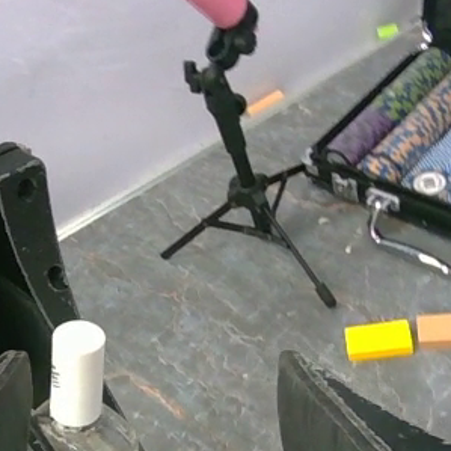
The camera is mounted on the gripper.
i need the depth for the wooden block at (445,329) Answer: It's about 50.5 cm away.
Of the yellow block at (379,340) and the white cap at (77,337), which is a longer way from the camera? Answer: It's the yellow block.
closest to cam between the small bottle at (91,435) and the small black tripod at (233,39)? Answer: Pretty sure it's the small bottle.
